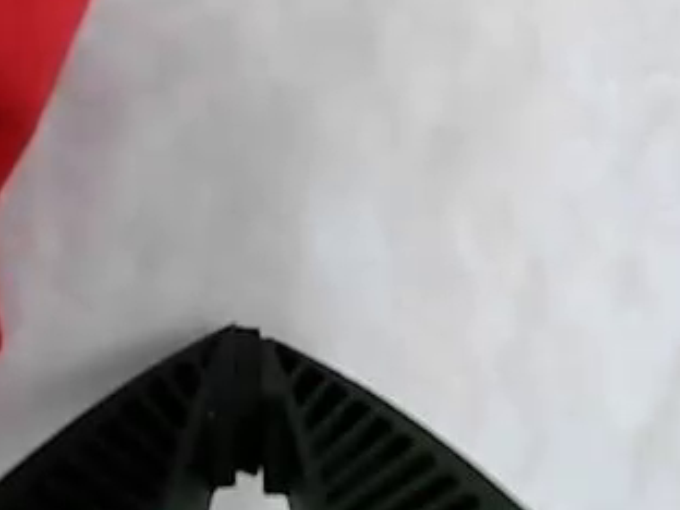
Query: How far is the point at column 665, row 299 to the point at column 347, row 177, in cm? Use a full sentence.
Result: In the real scene, the point at column 665, row 299 and the point at column 347, row 177 are separated by 4.4cm, point to point.
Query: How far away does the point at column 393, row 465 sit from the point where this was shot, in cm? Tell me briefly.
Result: The depth of the point at column 393, row 465 is 10.2cm.
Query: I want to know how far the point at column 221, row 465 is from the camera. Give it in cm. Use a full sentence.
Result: The range from the camera to the point at column 221, row 465 is 11.2cm.
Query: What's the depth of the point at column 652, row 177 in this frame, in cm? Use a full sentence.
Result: Looking through the camera, the point at column 652, row 177 is about 12.6cm away.
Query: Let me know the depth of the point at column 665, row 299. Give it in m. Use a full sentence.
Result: The z-distance from the camera to the point at column 665, row 299 is 0.129m.
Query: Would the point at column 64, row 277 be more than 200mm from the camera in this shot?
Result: no
